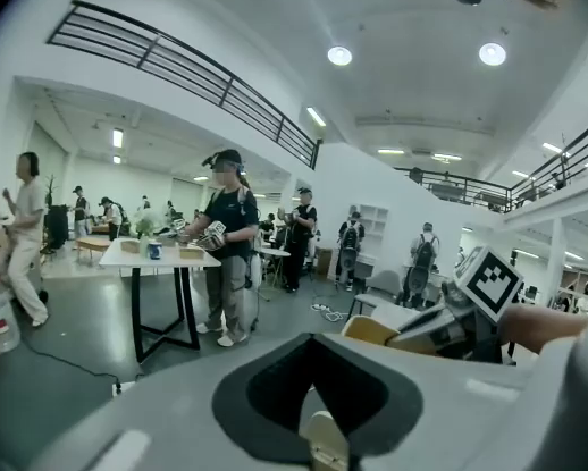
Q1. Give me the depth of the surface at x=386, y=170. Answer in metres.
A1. Approximately 3.546 metres

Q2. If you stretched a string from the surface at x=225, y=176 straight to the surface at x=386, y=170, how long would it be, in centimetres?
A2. Approximately 368.6 centimetres

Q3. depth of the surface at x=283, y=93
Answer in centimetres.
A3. Approximately 364.2 centimetres

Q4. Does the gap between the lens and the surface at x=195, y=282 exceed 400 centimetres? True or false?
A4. False

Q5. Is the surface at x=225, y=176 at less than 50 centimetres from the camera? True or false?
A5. False

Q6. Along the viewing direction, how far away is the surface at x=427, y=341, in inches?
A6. Approximately 6.0 inches

